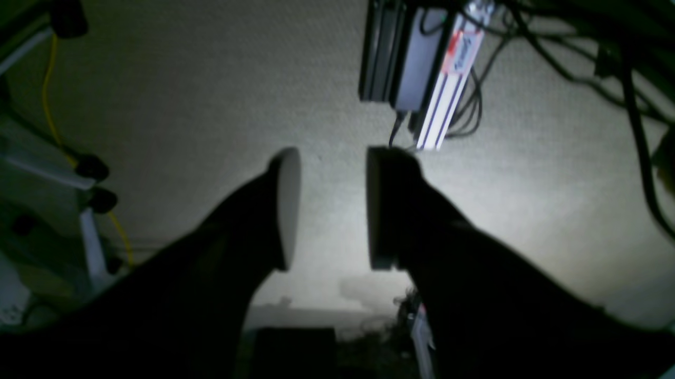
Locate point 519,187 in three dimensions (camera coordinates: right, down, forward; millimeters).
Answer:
(521, -14, 843)

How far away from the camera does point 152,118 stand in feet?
2.455

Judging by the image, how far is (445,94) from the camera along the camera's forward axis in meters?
0.567

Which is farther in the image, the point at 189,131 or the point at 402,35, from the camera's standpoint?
the point at 189,131

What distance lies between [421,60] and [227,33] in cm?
40.6

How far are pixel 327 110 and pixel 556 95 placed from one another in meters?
0.537

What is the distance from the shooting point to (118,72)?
26.28 inches

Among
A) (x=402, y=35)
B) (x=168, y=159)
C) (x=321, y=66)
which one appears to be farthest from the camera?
(x=168, y=159)

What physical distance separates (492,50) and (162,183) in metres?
0.975

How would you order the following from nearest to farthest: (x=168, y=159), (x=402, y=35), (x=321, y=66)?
1. (x=402, y=35)
2. (x=321, y=66)
3. (x=168, y=159)

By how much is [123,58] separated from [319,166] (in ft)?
1.719

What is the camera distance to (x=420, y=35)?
0.488 metres

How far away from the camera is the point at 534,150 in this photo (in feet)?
2.484

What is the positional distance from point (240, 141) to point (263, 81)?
0.191 meters

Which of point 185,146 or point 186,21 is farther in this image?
point 185,146

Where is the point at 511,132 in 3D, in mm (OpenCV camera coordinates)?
(426, -153, 724)

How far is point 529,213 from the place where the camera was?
0.911m

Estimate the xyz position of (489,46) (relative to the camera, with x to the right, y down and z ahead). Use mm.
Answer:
(306, -307, 598)

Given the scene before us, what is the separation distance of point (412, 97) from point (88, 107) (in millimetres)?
815

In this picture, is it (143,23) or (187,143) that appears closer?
(143,23)

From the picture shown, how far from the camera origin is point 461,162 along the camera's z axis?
790mm

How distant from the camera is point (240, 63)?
2.113 feet

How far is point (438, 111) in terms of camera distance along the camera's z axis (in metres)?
0.594
